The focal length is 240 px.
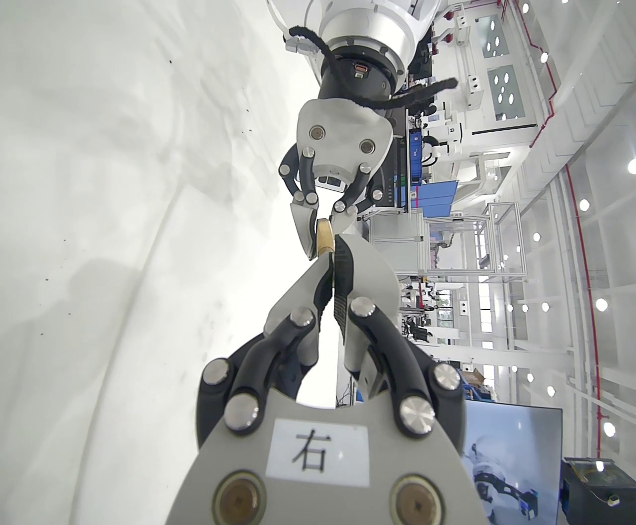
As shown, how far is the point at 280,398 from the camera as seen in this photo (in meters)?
0.062

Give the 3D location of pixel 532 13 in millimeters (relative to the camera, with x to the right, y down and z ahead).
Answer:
(4447, -4935, 4349)

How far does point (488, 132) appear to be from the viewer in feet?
16.836

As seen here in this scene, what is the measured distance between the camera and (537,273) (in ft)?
15.969

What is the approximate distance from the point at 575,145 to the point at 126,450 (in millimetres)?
5739

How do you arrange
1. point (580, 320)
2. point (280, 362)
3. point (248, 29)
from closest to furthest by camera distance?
point (280, 362) < point (248, 29) < point (580, 320)

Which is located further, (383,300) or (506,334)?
(506,334)

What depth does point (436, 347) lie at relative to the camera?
5.541m

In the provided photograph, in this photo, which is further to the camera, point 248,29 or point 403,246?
point 403,246

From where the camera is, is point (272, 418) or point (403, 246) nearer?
point (272, 418)

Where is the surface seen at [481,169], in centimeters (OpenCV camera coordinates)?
(373.7, -182.8, 540.6)

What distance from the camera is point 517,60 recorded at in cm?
488.4

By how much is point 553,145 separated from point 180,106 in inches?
237.21

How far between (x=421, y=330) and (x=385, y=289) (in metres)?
6.492

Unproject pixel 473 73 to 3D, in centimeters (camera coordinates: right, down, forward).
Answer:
(358.0, -407.4, 529.0)

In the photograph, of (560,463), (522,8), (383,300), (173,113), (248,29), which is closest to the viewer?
(383,300)

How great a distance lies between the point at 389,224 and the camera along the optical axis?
320.5cm

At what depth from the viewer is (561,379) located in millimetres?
3873

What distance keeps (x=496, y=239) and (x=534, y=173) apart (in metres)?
3.179

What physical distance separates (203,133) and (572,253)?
19.819ft

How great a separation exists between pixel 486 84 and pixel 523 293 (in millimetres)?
4834

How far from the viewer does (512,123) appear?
490.7cm

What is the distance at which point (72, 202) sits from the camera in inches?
5.33
